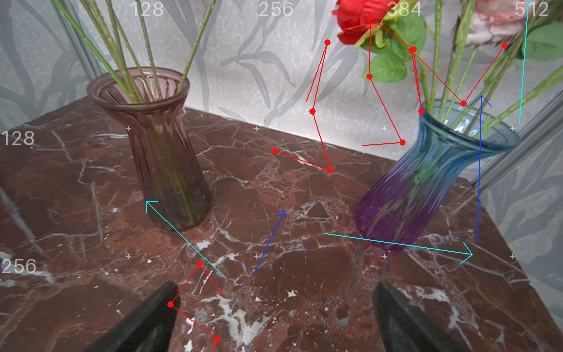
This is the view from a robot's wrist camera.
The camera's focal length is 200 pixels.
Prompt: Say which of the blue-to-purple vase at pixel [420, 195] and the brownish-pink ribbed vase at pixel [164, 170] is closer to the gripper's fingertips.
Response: Out of the blue-to-purple vase at pixel [420, 195] and the brownish-pink ribbed vase at pixel [164, 170], the TCP is closer to the brownish-pink ribbed vase.

